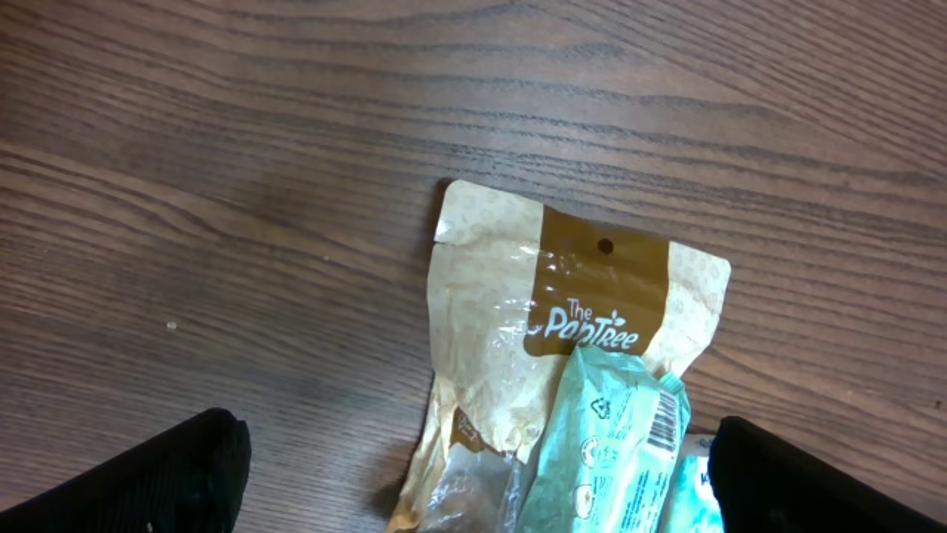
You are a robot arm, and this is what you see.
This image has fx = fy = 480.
Move the teal packet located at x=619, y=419, not the camera: which way, horizontally, gets it centred in the image?
a: right b: left
b
Moving left or right — which one takes the gripper toward the cream-and-brown snack bag located at x=551, y=282?
a: right b: left
a
Vertical direction only, in the image: which way is the teal packet from the cream-and-brown snack bag located at x=551, y=282, up or down?
a: up b: down
b
